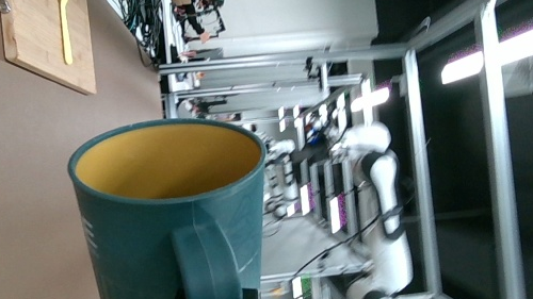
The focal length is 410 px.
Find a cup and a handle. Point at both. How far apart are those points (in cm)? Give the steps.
Cup: at (170, 189), depth ≈ 20.9 cm
Handle: at (205, 258), depth ≈ 13.2 cm
Difference in the image plane ≈ 2.9 cm
Depth difference = 20.9 − 13.2 = 7.7 cm
Straight-line distance = √(difference in the image plane² + depth difference²) = √(2.9² + 7.7²) = 8.2 cm
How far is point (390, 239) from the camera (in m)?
1.141
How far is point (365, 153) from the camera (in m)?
1.163
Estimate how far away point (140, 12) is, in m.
1.450
